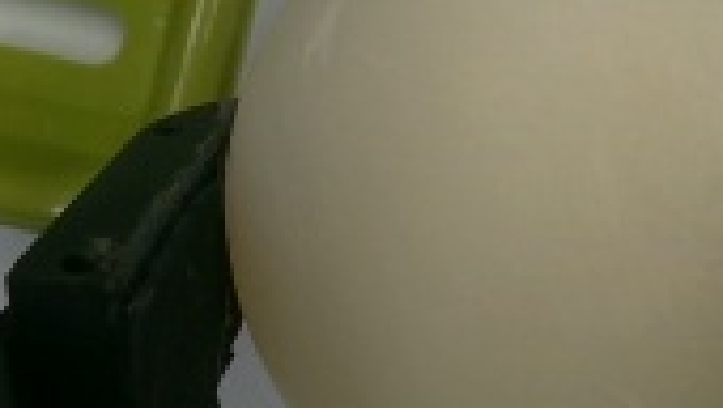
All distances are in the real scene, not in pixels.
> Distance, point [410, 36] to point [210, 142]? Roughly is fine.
approx. 1 inch
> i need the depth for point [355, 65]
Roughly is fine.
approx. 3 inches
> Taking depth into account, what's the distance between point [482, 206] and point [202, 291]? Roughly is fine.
approx. 1 inch
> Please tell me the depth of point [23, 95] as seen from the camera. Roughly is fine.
approx. 6 inches
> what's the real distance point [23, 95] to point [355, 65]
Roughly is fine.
approx. 4 inches
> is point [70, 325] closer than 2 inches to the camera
nope
